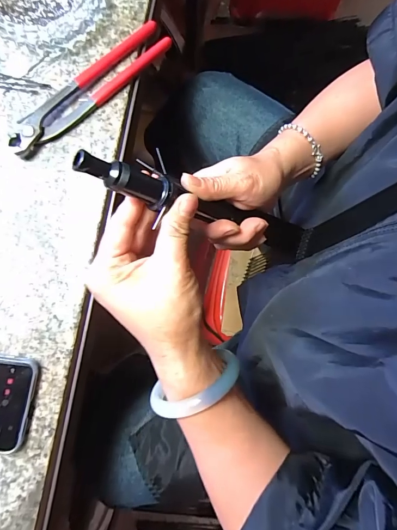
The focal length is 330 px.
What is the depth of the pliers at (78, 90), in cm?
34.0
